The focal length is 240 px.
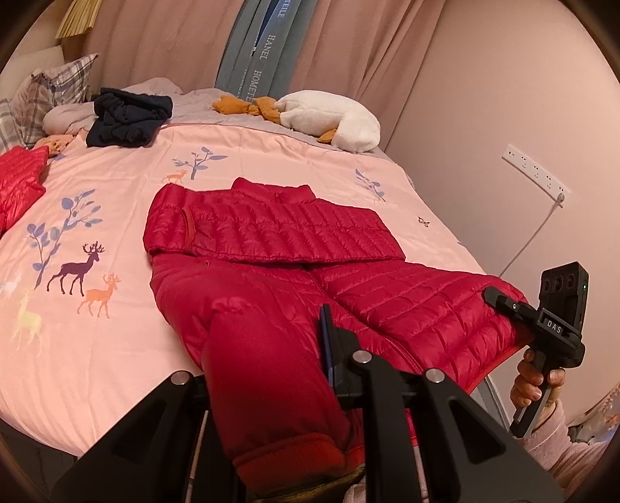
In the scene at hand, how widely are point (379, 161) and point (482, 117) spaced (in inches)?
32.26

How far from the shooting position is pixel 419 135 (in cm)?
138.2

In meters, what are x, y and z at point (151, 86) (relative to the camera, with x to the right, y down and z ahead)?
(-0.838, -0.892, 0.845)

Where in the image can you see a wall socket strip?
(539, 174)

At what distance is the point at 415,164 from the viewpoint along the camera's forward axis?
1.45 metres

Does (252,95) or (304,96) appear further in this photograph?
(252,95)

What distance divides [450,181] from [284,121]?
1.03 metres

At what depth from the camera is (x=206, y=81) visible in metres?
1.00

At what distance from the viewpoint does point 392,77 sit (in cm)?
127.4

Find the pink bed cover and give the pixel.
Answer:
(116,174)

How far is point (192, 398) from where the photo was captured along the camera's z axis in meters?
0.06

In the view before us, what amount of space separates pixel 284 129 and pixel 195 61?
2.636 feet

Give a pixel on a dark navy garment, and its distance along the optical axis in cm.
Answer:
(128, 116), 43.1 cm

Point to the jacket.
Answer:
(264, 387)

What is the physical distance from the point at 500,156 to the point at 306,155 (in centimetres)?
105.9

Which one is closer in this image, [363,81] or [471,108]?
[471,108]

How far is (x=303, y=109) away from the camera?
81.3 centimetres

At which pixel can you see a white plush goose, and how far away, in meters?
[333,116], 0.818 meters

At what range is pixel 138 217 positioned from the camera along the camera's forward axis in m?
0.25

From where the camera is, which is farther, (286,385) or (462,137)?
(462,137)

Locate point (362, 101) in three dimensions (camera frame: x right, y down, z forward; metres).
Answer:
(0.371, -1.016, 1.352)

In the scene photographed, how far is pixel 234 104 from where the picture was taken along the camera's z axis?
85.6cm
